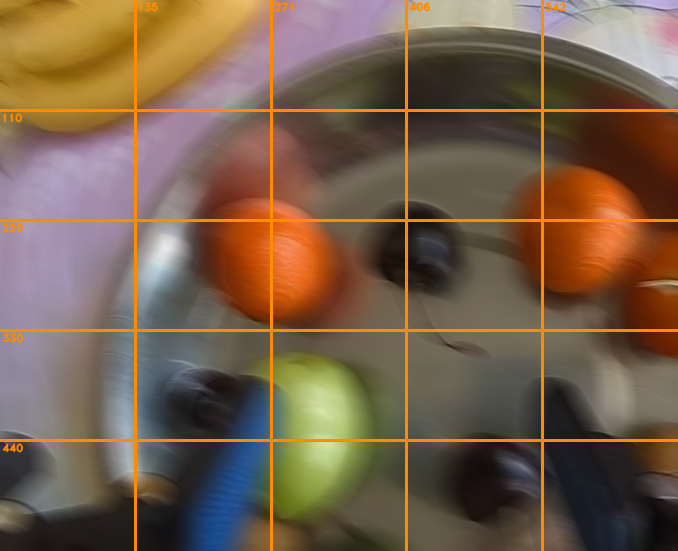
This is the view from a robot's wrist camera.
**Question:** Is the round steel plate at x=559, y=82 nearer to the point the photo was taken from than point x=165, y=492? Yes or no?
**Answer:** No

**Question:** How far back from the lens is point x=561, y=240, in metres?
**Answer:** 0.130

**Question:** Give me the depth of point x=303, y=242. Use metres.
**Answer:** 0.160

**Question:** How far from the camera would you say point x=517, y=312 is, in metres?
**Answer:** 0.158

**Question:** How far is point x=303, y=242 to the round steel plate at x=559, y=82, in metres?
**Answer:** 0.096

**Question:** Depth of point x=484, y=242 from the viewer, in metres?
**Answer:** 0.166

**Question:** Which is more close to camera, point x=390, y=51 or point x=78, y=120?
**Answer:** point x=390, y=51

